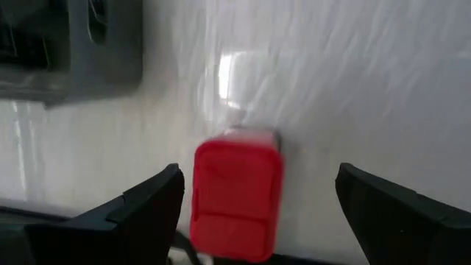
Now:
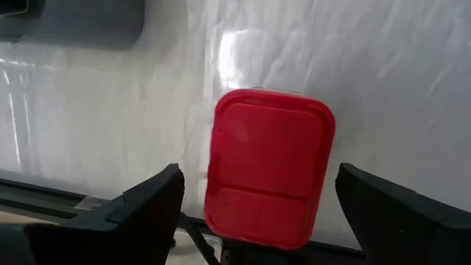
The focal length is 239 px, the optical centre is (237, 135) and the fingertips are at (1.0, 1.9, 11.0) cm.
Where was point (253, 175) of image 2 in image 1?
[224, 205]
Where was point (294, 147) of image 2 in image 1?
[252, 183]
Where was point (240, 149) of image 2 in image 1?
[214, 184]
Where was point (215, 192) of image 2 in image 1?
[197, 218]
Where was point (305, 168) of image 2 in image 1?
[262, 199]
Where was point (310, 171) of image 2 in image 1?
[266, 201]
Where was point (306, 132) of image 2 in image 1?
[261, 172]
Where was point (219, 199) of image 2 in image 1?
[200, 223]
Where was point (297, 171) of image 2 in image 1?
[256, 200]
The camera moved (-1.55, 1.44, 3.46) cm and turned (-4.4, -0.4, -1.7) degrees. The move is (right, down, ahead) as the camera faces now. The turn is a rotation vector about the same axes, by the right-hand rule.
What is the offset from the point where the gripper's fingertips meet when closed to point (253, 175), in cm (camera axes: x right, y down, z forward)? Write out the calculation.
Same point in image 1: (224, 205)
Lens distortion: small
With the camera's turn undone = (224, 205) rotated by (4.4, 0.4, 1.7) degrees = (224, 185)
Parallax in x = 224 - 253 = -29 px
Pixels from centre = 224 - 237 = -13 px
Depth = (focal length · move right - pixels from centre · move ahead) / parallax = (239 · (-1.55) - (-13) · 3.46) / (-29) = (-370.45 - (-44.98)) / (-29) = -325.47 / (-29) = 11.2 cm
Right of the camera = (x - centre x) · depth / focal length = (253 - 237) · 11.2 / 239 = 0.7 cm
Down from the camera = (y - centre y) · depth / focal length = (175 - 135) · 11.2 / 239 = 1.9 cm
Offset = (right, down, depth) - fingertips = (0.7, 1.9, 11.2) - (1.0, 1.9, 11.0) = (-0.3, 0.0, 0.2) cm
Between the fingers? yes
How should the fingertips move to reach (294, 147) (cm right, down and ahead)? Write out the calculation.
Same point in image 1: (252, 183)
Lens distortion: small
With the camera's turn undone = (252, 183) rotated by (4.4, 0.4, 1.7) degrees = (252, 165)
Parallax in x = 252 - 294 = -42 px
Pixels from centre = 252 - 237 = 15 px
Depth = (focal length · move right - pixels from centre · move ahead) / parallax = (239 · (-1.55) - 15 · 3.46) / (-42) = (-370.45 - 51.9) / (-42) = -422.35 / (-42) = 10.1 cm
Right of the camera = (x - centre x) · depth / focal length = (294 - 237) · 10.1 / 239 = 2.4 cm
Down from the camera = (y - centre y) · depth / focal length = (147 - 135) · 10.1 / 239 = 0.5 cm
Offset = (right, down, depth) - fingertips = (2.4, 0.5, 10.1) - (1.0, 1.9, 11.0) = (1.4, -1.4, -0.9) cm
Between the fingers? maybe
